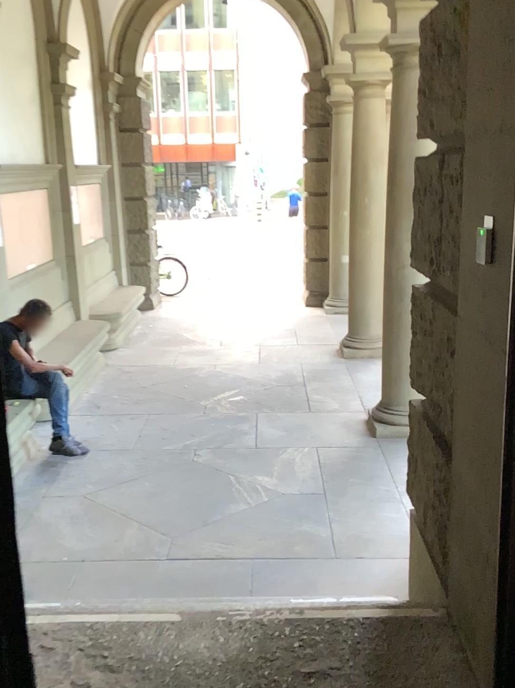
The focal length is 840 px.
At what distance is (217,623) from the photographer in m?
2.63

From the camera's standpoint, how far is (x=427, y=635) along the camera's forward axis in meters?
2.54

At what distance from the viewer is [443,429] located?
3.03 m

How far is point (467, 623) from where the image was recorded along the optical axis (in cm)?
248

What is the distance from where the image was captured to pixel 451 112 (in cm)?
280

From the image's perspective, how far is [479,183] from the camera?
2.56 meters

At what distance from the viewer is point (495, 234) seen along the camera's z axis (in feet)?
6.79

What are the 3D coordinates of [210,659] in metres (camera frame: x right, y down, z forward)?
(-0.14, 0.92, 2.43)

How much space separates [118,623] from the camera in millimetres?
2673

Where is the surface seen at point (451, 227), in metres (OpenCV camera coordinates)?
(0.64, -0.39, 2.81)

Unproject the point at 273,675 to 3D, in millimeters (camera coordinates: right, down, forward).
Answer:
(45, 938, 2361)

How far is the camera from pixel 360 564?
4.59 metres
